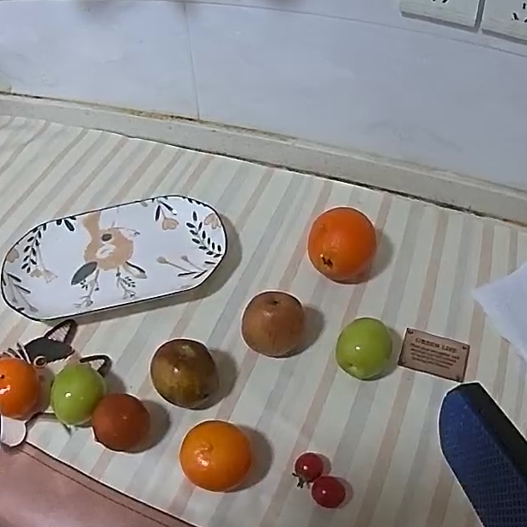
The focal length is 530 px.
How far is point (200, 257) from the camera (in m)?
0.63
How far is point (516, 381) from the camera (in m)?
0.49
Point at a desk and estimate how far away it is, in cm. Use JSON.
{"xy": [396, 520], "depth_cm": 40.7}
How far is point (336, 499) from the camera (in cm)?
41.7
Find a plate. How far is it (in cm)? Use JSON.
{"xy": [44, 297], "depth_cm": 60.8}
